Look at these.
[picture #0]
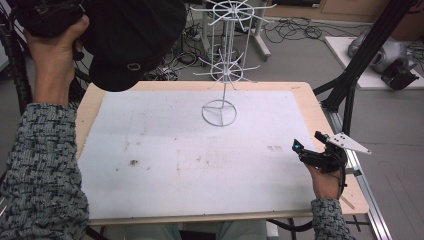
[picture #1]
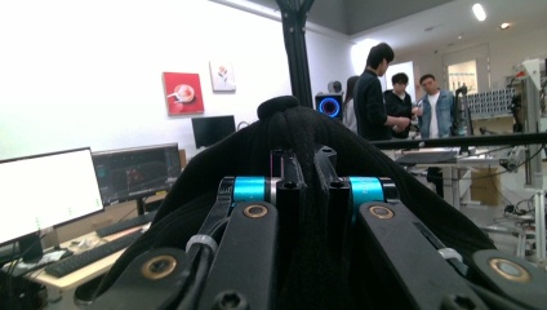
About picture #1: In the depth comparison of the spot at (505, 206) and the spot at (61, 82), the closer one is the spot at (61, 82).
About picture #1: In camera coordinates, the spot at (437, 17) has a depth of 5.09 meters.
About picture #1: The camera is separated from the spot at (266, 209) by 0.07 meters.
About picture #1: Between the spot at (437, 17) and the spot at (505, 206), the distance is 3.81 meters.
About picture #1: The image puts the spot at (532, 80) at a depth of 1.69 meters.
